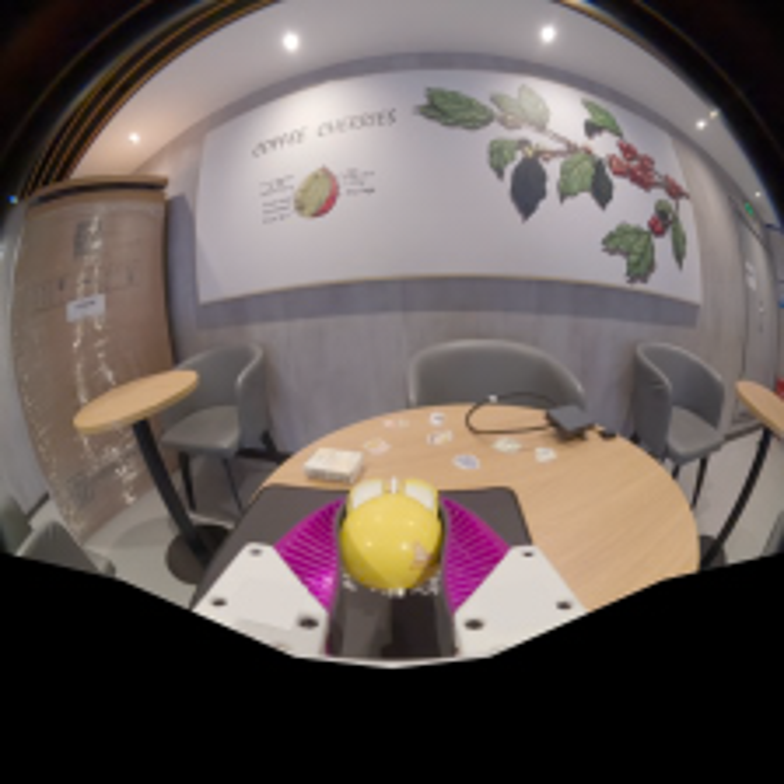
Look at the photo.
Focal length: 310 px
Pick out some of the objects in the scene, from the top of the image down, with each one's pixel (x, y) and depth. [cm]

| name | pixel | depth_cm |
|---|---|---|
| gray chair | [442, 372] | 114.5 |
| small round wooden table | [138, 400] | 66.7 |
| gray chair | [225, 414] | 148.1 |
| small sticker | [376, 446] | 44.1 |
| small sticker | [509, 446] | 41.2 |
| small white box | [327, 463] | 36.6 |
| small round wooden table | [607, 516] | 24.8 |

